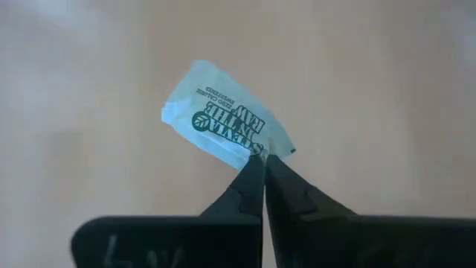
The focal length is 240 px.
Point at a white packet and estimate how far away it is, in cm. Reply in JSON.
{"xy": [220, 117], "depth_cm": 11.1}
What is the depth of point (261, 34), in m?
0.187
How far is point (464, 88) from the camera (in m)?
0.157
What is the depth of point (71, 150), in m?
0.190
